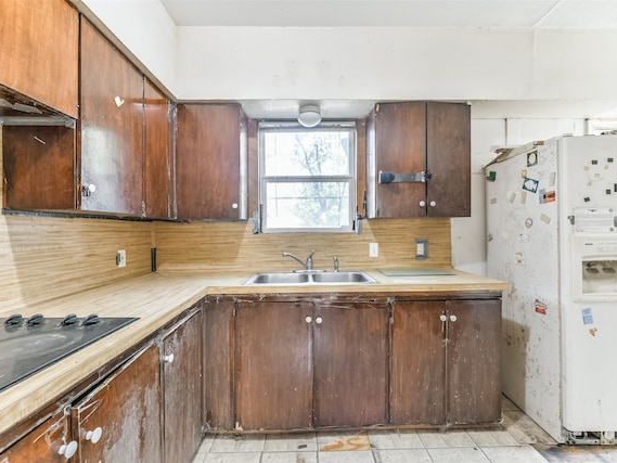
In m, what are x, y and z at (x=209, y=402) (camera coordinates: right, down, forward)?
(-0.60, 1.05, 1.94)

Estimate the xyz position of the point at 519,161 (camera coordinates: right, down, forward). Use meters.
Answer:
(1.47, -0.49, 2.21)

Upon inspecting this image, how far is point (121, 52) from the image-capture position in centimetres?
161

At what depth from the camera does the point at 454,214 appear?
230 cm

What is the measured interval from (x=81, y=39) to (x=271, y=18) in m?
1.28

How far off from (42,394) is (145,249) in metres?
1.87

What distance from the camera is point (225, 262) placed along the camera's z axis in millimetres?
2614

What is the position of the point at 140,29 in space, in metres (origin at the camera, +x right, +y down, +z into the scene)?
(-0.92, -1.11, 1.73)

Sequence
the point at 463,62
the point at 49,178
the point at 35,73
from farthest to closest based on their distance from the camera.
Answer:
the point at 463,62 > the point at 49,178 > the point at 35,73

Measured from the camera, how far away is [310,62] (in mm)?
2254

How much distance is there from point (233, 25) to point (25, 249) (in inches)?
74.5

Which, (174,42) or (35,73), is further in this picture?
(174,42)

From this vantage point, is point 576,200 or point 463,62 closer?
point 576,200

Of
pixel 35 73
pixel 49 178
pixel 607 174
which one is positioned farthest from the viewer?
pixel 607 174

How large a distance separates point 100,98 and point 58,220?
66 cm

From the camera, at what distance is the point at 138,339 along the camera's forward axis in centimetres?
115

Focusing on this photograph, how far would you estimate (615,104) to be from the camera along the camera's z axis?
2.42m

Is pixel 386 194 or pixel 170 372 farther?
pixel 386 194

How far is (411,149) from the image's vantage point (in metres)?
2.28

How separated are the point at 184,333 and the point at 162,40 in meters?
1.80

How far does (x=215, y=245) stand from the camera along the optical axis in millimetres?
2621

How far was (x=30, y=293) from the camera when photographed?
4.68ft

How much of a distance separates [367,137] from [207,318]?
1.82m
